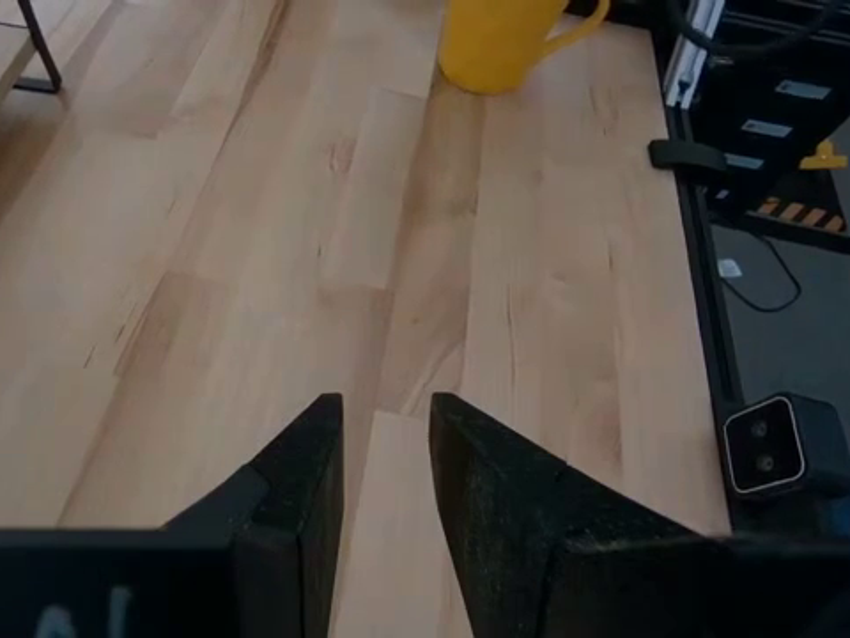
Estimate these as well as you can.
- Approaching the handle at 556,41: gripper up or down in frame? Answer in JSON.
- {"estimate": "up"}
- With the yellow mug at 498,29 fixed, is moving the gripper to the right what it would take to align them? Answer in JSON.
- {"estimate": true}
- To avoid a collision with the handle at 556,41, should the gripper sidestep left or right? Answer in JSON.
- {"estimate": "left"}
